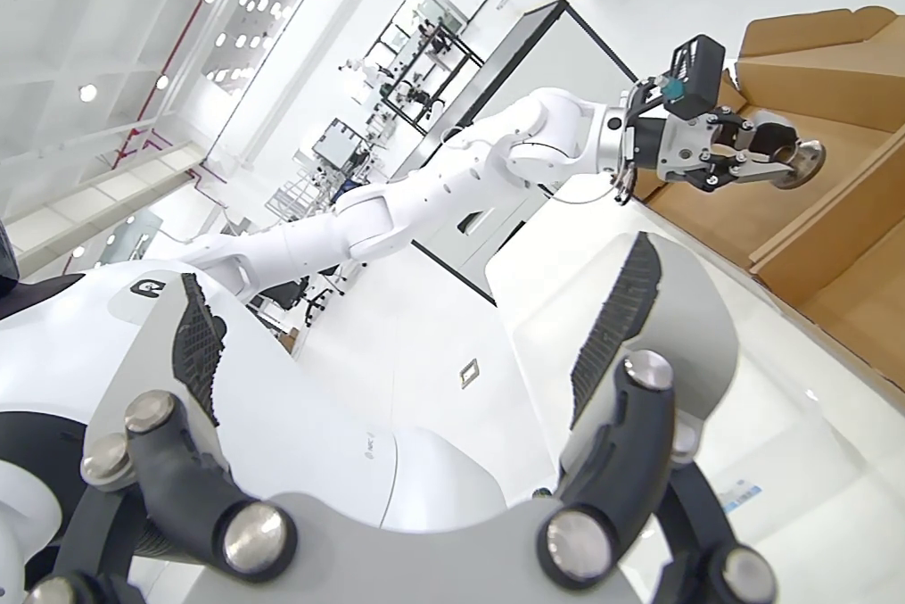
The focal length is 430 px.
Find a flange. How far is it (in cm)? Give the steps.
Pixel: (804, 159)
Endpoints: (785, 189), (819, 142)
Size in pixels = √((819 − 785)² + (189 − 142)²) = 58 px
True size ≈ 5.3 cm
Depth = focal length × true size / size in pixels = 430 × 5.3 / 58 = 39.3 cm
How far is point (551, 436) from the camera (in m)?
0.546
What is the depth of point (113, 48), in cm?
479.7
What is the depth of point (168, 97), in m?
5.849
